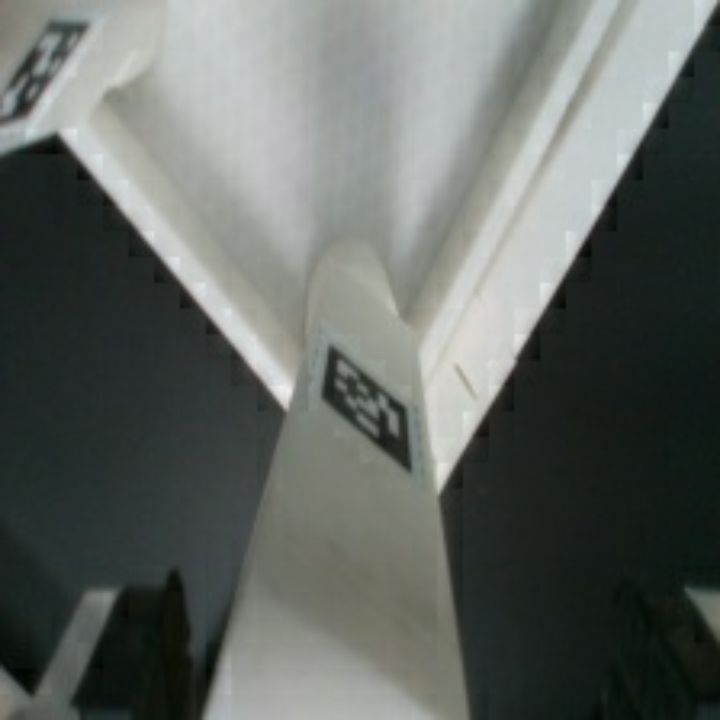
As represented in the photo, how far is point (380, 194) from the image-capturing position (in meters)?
0.195

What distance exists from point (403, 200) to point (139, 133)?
9.7cm

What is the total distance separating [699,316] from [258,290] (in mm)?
188

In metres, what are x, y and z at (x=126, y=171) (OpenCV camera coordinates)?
(-0.075, -0.032, 0.160)

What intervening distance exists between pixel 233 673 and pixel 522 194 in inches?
5.55

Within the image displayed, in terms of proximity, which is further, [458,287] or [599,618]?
[599,618]

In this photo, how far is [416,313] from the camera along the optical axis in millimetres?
197

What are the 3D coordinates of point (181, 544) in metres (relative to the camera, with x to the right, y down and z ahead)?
(-0.079, 0.046, 0.218)

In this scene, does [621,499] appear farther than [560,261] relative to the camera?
Yes

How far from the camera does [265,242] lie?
0.637ft

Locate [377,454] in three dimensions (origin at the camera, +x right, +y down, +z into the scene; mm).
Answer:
(2, 11, 99)

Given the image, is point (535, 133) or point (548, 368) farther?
point (548, 368)

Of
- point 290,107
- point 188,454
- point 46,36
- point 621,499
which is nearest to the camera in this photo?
point 46,36

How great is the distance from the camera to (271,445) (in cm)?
21.3

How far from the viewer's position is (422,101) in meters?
0.190

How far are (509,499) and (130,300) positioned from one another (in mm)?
166

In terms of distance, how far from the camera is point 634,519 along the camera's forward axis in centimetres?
23.7

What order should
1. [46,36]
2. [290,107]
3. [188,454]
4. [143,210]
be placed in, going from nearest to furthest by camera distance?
[46,36]
[143,210]
[290,107]
[188,454]

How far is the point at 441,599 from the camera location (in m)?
0.081

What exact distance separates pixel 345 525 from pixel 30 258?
0.167 meters

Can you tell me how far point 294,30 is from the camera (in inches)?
7.12

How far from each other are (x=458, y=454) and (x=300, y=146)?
0.286 ft

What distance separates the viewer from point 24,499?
0.207m
